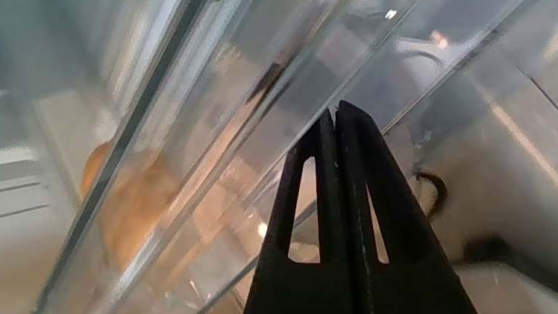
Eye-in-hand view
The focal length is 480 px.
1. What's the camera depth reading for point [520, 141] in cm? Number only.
99.6
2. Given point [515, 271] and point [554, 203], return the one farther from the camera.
point [554, 203]
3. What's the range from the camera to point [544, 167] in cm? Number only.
97.4
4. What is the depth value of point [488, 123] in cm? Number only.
103.2
